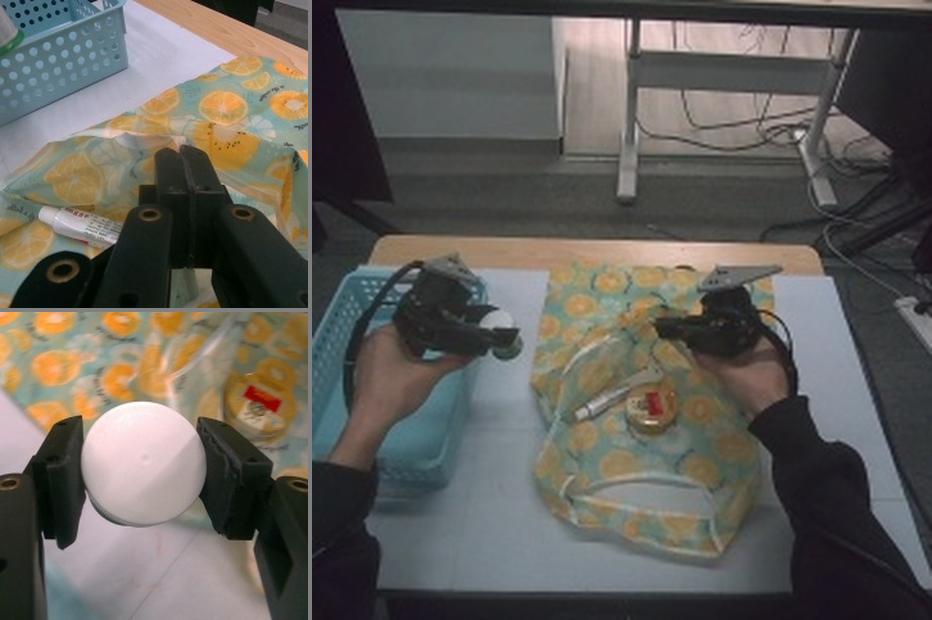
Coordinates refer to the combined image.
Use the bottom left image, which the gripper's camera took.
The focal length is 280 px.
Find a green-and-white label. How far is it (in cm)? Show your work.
Position in the image: (254, 415)
Edges: (243, 406), (275, 431)
Size in pixels = √((275 - 243)² + (431 - 406)²) = 41 px
Actual size ≈ 3.8 cm
Distance = focal length · actual size / size in pixels = 280 · 3.8 / 41 = 26.0 cm
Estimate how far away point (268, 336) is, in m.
0.34
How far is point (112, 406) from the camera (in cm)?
28.7
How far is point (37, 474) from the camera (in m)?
0.07
